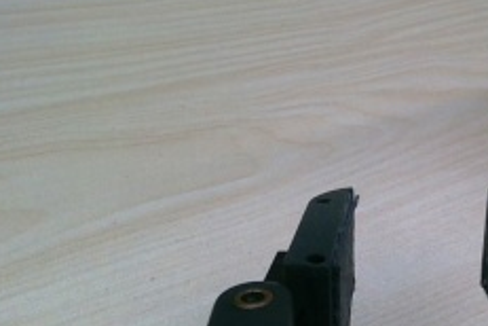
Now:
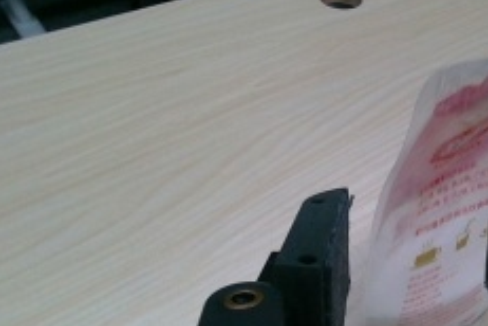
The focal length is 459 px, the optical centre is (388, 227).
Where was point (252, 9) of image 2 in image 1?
out of view
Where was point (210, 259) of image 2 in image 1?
[383, 41]
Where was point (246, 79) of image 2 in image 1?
out of view
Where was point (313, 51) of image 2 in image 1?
out of view
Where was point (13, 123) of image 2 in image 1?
out of view
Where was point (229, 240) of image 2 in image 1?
[408, 30]
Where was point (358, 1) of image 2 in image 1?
out of view
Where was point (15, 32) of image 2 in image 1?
out of view
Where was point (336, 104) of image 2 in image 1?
out of view
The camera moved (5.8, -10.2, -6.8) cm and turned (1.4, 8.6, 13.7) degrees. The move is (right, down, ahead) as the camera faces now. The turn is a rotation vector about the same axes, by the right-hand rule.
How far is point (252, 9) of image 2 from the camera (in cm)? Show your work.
In image 1: out of view, so can't triangulate
Estimated depth ~ 49.0 cm
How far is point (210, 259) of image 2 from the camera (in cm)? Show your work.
In image 1: (383, 41)
Lens distortion: small
Without the rotation = (383, 41) rotated by (-1.4, -8.6, -13.7) degrees = (271, 65)
Shift in y = 65 - 259 = -194 px
Pixels from centre = 65 - 227 = -162 px
Depth = (focal length * move down - pixels from centre * move ahead) / shift = (459 * (-10.2) - (-162) * (-6.8)) / (-194) = (-4681.8 - 1101.6) / (-194) = -5783.4 / (-194) = 29.8 cm
